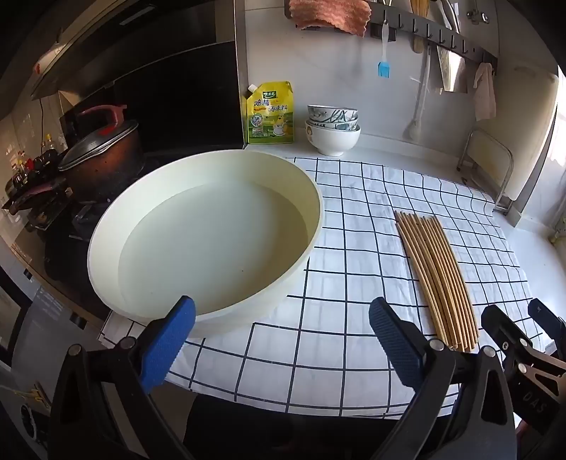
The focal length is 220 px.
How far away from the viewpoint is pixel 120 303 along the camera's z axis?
17.6cm

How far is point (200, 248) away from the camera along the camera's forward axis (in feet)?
0.829

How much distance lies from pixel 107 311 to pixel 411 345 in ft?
1.021

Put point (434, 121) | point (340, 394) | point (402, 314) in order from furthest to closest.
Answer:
point (434, 121)
point (402, 314)
point (340, 394)

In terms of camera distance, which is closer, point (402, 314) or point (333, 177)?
point (402, 314)

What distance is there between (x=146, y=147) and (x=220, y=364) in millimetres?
673

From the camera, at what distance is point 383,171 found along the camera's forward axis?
0.405 metres

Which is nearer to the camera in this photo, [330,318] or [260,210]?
[330,318]

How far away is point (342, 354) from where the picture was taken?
18.3 cm

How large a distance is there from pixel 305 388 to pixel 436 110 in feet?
2.270

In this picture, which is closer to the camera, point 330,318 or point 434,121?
point 330,318

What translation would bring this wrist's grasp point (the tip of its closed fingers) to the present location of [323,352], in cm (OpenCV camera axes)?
(3.9, 7.6, 5.5)

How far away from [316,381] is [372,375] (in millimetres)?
56

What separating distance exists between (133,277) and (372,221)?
0.348 metres

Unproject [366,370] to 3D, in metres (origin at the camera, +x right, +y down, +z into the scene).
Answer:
(0.080, 0.127, 0.168)

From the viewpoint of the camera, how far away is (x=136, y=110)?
461 millimetres

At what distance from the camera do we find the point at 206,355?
182mm

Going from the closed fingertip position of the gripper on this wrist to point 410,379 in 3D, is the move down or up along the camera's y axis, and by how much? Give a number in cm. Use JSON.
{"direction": "down", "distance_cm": 1.9}

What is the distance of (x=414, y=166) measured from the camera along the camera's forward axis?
1.586 feet

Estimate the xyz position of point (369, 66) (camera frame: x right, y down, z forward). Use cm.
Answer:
(22.1, -43.7, 39.1)

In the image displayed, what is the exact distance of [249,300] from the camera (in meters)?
0.142

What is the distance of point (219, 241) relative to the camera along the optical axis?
26.1 centimetres

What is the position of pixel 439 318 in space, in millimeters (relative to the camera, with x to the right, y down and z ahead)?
(186, 96, 194)

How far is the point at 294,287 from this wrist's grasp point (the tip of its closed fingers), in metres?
0.114

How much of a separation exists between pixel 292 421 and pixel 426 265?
0.835ft

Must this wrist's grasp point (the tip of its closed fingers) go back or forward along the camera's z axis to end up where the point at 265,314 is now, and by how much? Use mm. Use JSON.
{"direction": "forward", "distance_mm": 81}

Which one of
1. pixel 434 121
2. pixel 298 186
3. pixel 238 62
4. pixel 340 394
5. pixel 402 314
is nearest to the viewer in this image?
pixel 340 394
